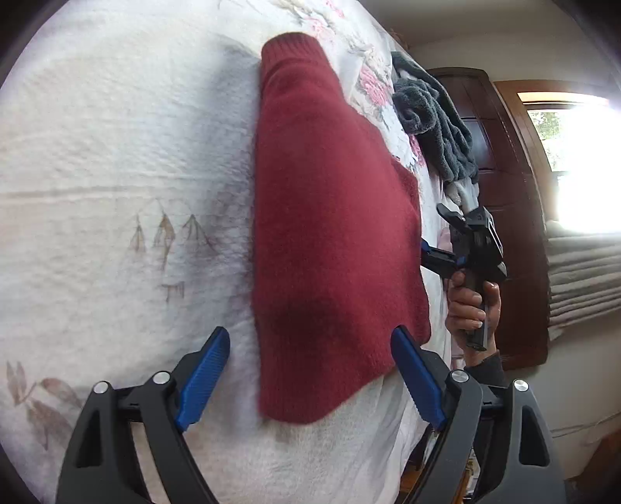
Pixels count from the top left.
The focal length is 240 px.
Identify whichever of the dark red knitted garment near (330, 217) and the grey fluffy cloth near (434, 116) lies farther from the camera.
the grey fluffy cloth
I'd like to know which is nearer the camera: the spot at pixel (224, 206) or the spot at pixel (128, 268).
the spot at pixel (128, 268)
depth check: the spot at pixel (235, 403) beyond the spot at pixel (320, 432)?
no
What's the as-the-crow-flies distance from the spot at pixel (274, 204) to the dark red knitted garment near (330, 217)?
1.3 in
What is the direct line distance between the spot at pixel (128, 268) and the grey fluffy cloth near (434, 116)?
27.3 in
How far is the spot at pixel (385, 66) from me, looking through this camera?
19.7 in
